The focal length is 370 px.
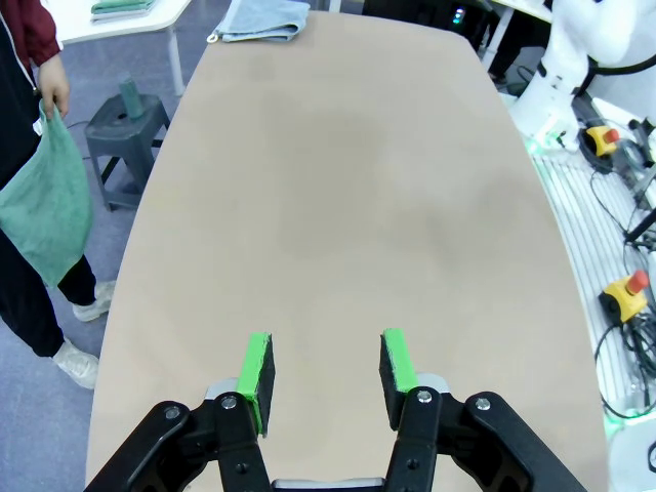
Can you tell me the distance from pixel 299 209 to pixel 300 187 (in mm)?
37

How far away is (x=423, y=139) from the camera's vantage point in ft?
1.809

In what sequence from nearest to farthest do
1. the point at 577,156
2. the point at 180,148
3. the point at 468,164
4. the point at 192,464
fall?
the point at 192,464, the point at 180,148, the point at 468,164, the point at 577,156

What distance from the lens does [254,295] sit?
0.391 metres

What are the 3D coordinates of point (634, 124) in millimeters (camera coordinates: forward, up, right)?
(831, 410, 983)

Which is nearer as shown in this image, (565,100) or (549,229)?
(549,229)

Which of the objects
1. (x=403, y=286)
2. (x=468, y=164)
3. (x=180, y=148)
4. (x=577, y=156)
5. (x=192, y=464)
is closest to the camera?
(x=192, y=464)

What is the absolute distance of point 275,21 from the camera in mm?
673

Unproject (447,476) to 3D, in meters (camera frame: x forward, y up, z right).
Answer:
(0.313, -0.223, 0.122)

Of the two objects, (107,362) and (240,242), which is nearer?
(107,362)

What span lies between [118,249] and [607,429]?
5.398 feet

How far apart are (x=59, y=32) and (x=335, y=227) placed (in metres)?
0.973

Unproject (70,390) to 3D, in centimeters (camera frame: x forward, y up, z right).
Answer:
(105.7, -49.4, -92.5)

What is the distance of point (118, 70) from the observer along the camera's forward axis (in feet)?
6.529

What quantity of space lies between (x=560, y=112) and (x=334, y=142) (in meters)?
0.625

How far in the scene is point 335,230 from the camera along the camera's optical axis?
0.445 metres

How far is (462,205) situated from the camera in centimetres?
49.1

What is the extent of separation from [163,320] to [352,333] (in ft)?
0.658

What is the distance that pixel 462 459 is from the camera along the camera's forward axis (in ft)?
0.321

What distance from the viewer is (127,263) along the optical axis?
39.2cm

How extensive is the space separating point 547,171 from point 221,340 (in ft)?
2.669

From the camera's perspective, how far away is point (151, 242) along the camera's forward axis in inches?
16.13

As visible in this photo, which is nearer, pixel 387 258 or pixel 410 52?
pixel 387 258
